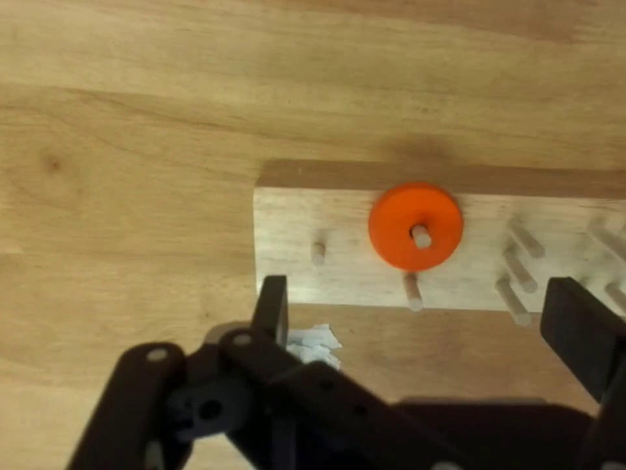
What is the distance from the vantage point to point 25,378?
25.4 centimetres

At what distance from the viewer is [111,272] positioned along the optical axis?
22.6 centimetres

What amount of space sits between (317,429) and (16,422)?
0.835ft

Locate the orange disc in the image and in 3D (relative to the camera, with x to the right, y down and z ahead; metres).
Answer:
[398, 224], at (0.033, -0.004, 0.185)

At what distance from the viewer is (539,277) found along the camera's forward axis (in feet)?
0.667

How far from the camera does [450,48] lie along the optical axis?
0.591 ft

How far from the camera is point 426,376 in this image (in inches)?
9.63

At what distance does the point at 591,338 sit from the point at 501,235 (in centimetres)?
7.2

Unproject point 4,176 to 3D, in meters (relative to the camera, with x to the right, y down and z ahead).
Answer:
(-0.133, -0.025, 0.210)

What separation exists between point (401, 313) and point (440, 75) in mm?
110

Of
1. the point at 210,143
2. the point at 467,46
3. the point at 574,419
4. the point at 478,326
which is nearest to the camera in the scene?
the point at 574,419

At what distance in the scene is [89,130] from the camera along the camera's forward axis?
0.656 ft

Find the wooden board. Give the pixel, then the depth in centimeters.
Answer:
(355,267), 20.8 centimeters

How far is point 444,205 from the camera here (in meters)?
0.179

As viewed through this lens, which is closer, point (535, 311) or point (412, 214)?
point (412, 214)

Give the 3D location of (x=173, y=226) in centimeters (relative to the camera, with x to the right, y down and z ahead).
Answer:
(-6.2, -0.4, 21.5)

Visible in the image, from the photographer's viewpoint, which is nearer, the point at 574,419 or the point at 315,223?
the point at 574,419

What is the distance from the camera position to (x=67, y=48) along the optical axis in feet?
0.617

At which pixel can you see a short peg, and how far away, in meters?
[317,254], 0.201 meters

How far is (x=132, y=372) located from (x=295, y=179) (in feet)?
0.365
